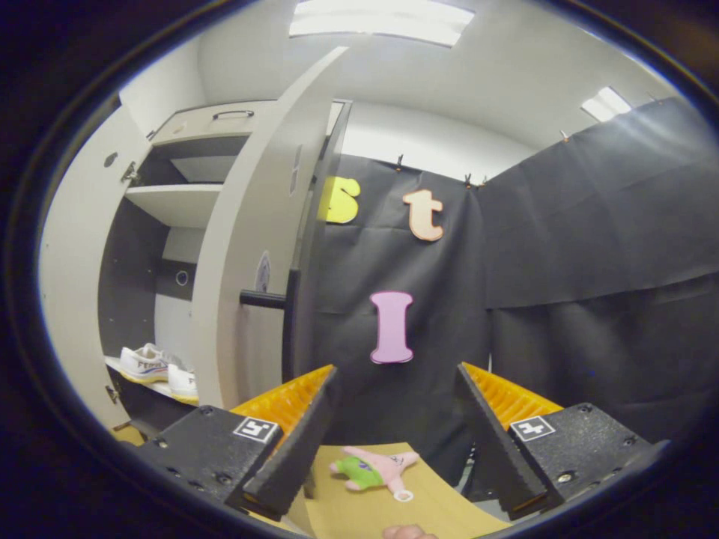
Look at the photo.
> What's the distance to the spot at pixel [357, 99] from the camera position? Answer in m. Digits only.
1.220
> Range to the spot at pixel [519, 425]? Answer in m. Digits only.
0.057
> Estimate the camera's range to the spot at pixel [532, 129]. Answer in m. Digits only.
1.085
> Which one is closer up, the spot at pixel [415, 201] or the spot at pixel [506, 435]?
spot at pixel [506, 435]
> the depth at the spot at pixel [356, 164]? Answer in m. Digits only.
1.078
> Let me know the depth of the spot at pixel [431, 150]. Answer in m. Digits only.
1.147
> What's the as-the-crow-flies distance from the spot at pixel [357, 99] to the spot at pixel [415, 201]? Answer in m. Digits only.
0.992
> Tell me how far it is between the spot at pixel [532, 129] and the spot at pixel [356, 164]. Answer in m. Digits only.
1.332
